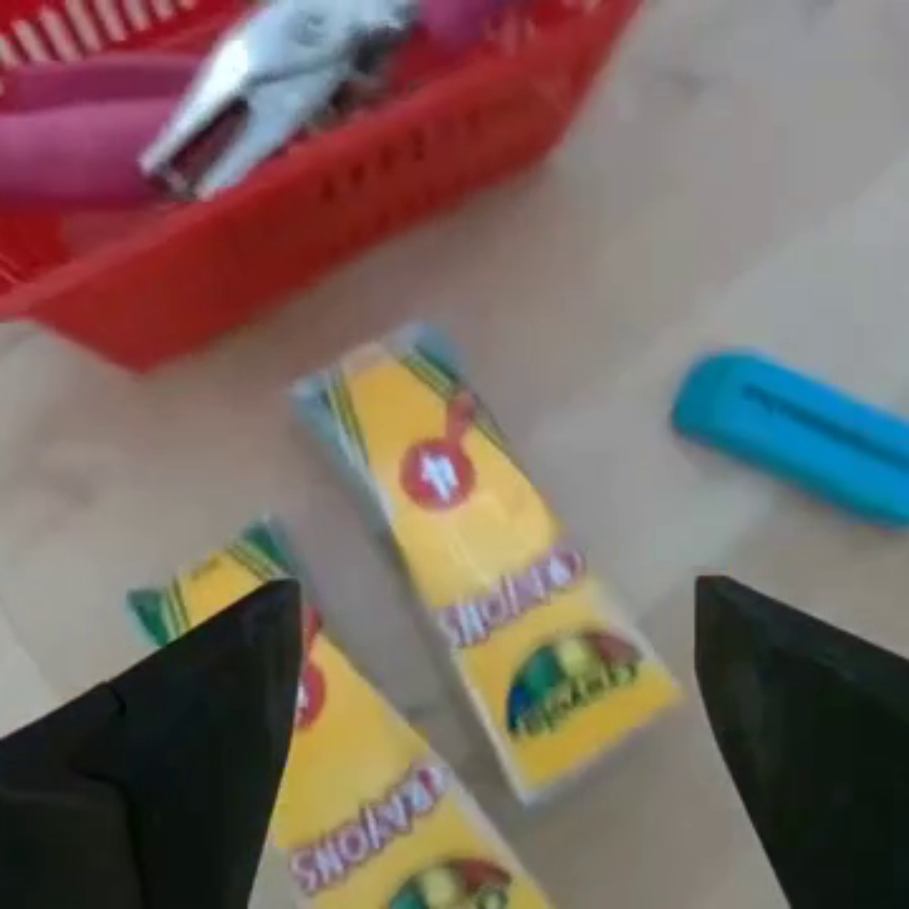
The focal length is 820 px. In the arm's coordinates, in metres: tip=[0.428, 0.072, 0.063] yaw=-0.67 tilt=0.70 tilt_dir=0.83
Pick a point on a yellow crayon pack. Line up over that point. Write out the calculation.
Yellow crayon pack: pixel (564, 672)
Where the gripper would land: (458, 651)
Gap right in the picture ≈ 0.020 m
Gap up in the picture ≈ -0.004 m
Picture right, in the arm's axes = (cos(yaw), sin(yaw)) = (cos(-0.67), sin(-0.67)) = (0.784, -0.621)
Picture up, in the arm's axes = (-sin(yaw), cos(yaw)) = (0.621, 0.784)
Move = gap right × picture right + gap up × picture up = 0.020 × (0.784, -0.621) + (-0.004) × (0.621, 0.784) = (0.013, -0.016) m
Goal = tip + move = (0.428, 0.072) + (0.013, -0.016) = (0.441, 0.056) m
Length of the move = √(0.013² + (-0.016)²) = 0.021 m
Lined up already (within 0.02 m)? 0.021 ≥ 0.02, so no
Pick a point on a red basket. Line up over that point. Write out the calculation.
Red basket: pixel (142, 291)
Where the gripper would land: (458, 651)
Gap right in the picture ≈ -0.061 m
Gap up in the picture ≈ 0.066 m
Picture right, in the arm's axes = (cos(yaw), sin(yaw)) = (cos(-0.67), sin(-0.67)) = (0.784, -0.621)
Picture up, in the arm's axes = (-sin(yaw), cos(yaw)) = (0.621, 0.784)
Move = gap right × picture right + gap up × picture up = -0.061 × (0.784, -0.621) + 0.066 × (0.621, 0.784) = (-0.007, 0.090) m
Goal = tip + move = (0.428, 0.072) + (-0.007, 0.090) = (0.421, 0.162) m
Length of the move = √((-0.007)² + 0.090²) = 0.090 m
Lined up already (within 0.02 m)? 0.090 ≥ 0.02, so no
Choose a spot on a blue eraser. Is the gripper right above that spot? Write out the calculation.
Blue eraser: pixel (844, 450)
Where the gripper would land: (458, 651)
Gap right in the picture ≈ 0.084 m
Gap up in the picture ≈ 0.042 m
Picture right, in the arm's axes = (cos(yaw), sin(yaw)) = (cos(-0.67), sin(-0.67)) = (0.784, -0.621)
Picture up, in the arm's axes = (-sin(yaw), cos(yaw)) = (0.621, 0.784)
Move = gap right × picture right + gap up × picture up = 0.084 × (0.784, -0.621) + 0.042 × (0.621, 0.784) = (0.092, -0.019) m
Goal = tip + move = (0.428, 0.072) + (0.092, -0.019) = (0.520, 0.053) m
Length of the move = √(0.092² + (-0.019)²) = 0.094 m
Lined up (within 0.02 m)? 0.094 ≥ 0.02, so no
